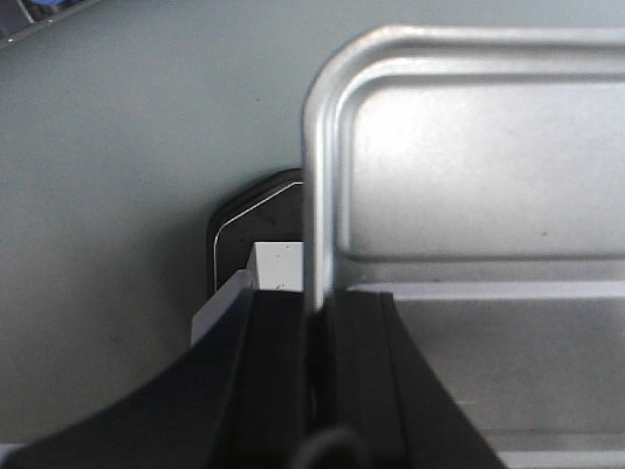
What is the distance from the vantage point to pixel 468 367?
0.479ft

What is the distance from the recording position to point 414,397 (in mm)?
84

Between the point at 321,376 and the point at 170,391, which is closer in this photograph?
the point at 170,391

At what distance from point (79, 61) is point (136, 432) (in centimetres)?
93.4

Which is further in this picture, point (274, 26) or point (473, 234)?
point (274, 26)

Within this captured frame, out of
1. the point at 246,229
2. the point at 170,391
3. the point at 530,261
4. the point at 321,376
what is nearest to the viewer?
the point at 170,391

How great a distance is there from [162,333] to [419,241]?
1.180 m

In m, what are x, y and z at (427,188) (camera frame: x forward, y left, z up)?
(0.121, -0.024, 0.010)

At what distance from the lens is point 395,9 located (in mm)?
1048

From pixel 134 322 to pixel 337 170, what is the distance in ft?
3.490

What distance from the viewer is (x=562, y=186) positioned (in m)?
0.124

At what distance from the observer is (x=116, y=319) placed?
1076 millimetres

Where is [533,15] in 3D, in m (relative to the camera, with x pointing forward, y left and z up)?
(1.156, -0.445, 0.442)

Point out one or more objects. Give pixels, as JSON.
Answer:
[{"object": "thin black cable", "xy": [313, 446]}]

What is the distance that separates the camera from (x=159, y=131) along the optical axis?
0.884 m

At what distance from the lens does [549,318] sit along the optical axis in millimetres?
133

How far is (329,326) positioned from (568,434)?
8.3 cm

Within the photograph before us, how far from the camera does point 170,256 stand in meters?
1.006
